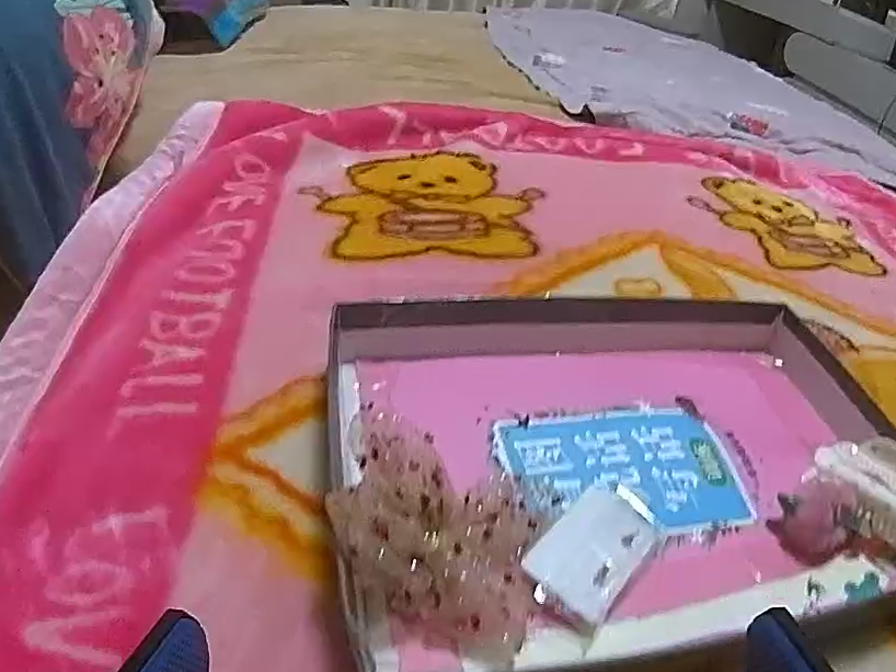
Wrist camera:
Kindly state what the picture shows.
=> The picture shows a shallow open box holding several small items, placed on a pink blanket with a cartoon bear design.
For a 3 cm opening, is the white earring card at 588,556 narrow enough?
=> No
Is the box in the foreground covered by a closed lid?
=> No, the box is open and its contents are visible.
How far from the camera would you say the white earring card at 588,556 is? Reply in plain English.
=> The depth of the white earring card at 588,556 is 28.0 cm.
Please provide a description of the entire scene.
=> A shallow open box with a pink interior and a blue label rests on a pink blanket decorated with yellow cartoon bears and lettering. Inside the box are a gauzy, dark-spotted bundle, a small white card and a pinkish item near the right side. Beyond the blanket are a tan surface and a pale lavender cloth, and two dark blue tips are visible at the bottom edge of the photo.
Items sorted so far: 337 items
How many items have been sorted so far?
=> A total of 337 items have been sorted so far.
